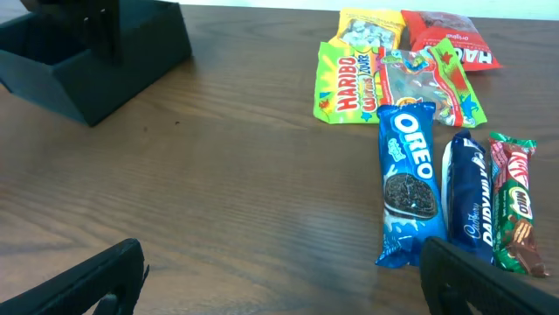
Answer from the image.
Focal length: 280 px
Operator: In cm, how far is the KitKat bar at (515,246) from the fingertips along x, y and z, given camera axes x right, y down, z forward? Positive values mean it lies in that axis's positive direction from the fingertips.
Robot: (17.6, 3.1, 11.1)
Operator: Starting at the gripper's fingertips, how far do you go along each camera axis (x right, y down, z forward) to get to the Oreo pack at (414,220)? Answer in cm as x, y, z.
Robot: (9.6, 1.0, 10.1)
